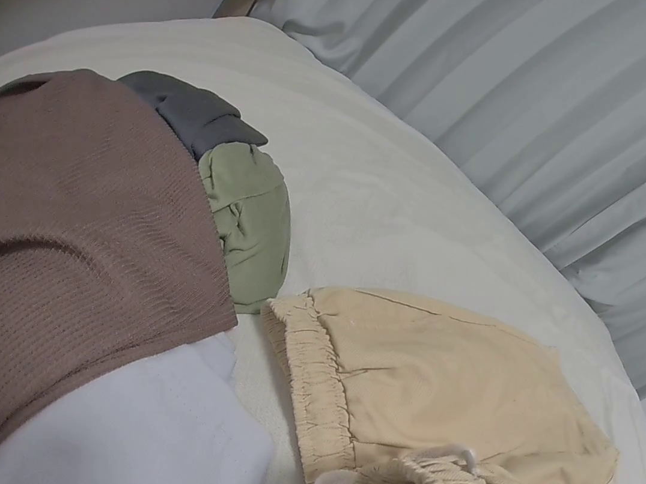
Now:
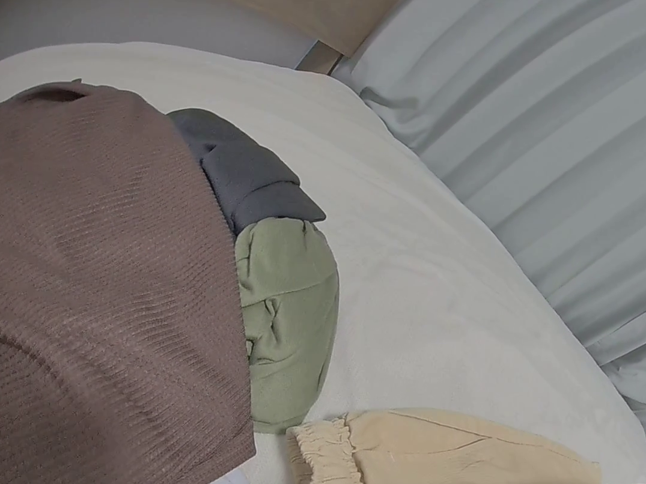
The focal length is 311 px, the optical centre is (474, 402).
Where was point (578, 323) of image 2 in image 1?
[533, 229]
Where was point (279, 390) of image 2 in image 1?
[250, 274]
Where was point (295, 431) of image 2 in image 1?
[268, 302]
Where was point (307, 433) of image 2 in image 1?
[278, 302]
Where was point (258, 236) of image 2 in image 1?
[215, 159]
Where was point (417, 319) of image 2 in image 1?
[363, 221]
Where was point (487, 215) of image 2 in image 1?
[428, 128]
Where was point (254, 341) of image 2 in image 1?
[225, 238]
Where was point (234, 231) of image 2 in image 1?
[195, 157]
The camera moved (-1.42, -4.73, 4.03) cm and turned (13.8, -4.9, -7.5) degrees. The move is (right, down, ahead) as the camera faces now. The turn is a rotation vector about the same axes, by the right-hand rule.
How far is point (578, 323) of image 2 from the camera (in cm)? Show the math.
In image 1: (533, 229)
Lens distortion: too large to triangulate
Depth by eye ≈ 124.4 cm
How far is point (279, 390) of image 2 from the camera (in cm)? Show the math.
In image 1: (250, 274)
Lens distortion: too large to triangulate
Depth by eye ≈ 14.3 cm
